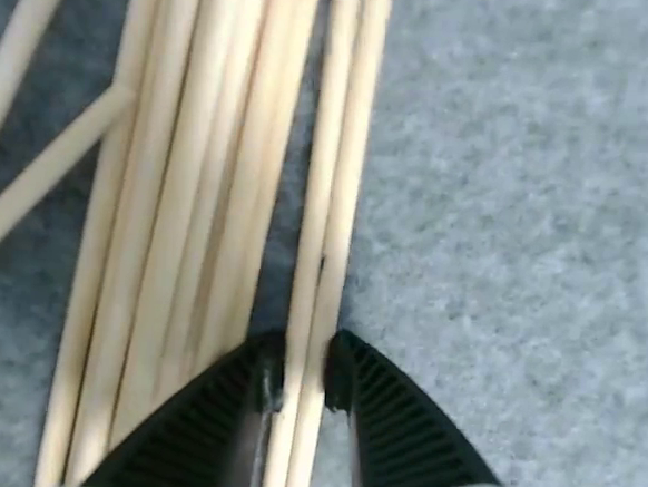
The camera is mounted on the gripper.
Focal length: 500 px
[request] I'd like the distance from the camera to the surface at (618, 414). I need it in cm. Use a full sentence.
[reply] The surface at (618, 414) lies at roughly 14.1 cm from the camera.
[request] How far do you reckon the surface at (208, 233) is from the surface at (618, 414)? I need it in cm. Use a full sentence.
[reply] The surface at (208, 233) and the surface at (618, 414) are 12.3 cm apart.
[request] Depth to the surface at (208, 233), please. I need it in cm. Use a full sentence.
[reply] The z-distance from the camera to the surface at (208, 233) is 12.0 cm.
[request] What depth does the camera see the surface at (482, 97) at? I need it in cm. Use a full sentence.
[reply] The z-distance from the camera to the surface at (482, 97) is 12.3 cm.
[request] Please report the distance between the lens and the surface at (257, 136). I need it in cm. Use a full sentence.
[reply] The surface at (257, 136) lies at roughly 11.7 cm from the camera.
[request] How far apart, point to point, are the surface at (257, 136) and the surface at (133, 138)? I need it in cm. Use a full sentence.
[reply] The distance separating the surface at (257, 136) and the surface at (133, 138) is roughly 2.9 cm.
